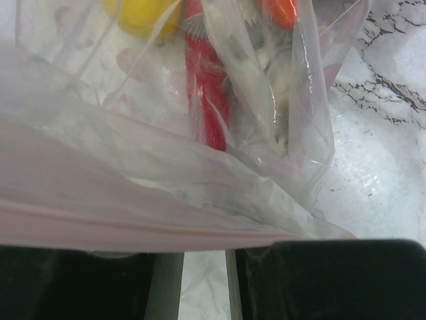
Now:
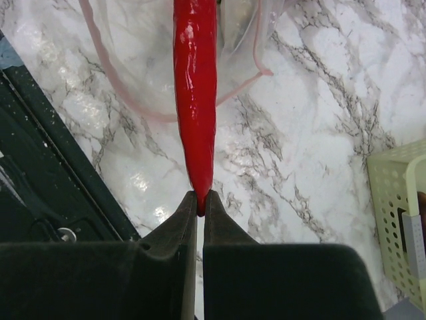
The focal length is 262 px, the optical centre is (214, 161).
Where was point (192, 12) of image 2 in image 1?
moved
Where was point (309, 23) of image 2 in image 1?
[382, 30]
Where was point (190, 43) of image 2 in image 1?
moved
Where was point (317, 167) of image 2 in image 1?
out of view
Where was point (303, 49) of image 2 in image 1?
[376, 82]
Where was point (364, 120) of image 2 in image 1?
out of view
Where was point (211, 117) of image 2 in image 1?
moved
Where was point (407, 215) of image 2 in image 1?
out of view
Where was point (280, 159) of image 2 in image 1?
hidden
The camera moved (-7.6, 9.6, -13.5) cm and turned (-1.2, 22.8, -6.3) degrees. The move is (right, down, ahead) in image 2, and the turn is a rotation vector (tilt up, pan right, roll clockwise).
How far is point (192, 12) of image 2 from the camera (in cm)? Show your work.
In image 1: it moved, so can't triangulate
Estimated depth ≈ 16.0 cm
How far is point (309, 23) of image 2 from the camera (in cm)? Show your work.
In image 1: (382, 30)
Lens distortion: small
With the camera's turn undone = (382, 30) rotated by (1.2, -22.8, 6.3) degrees = (272, 55)
Disparity in x = 272 - 309 = -37 px
Pixels from centre = 272 - 214 = 58 px
Depth = (focal length * move right - pixels from centre * move ahead) / disparity = (262 * (-7.6) - 58 * (-13.5)) / (-37) = (-1991.2 - (-783)) / (-37) = -1208.2 / (-37) = 32.7 cm
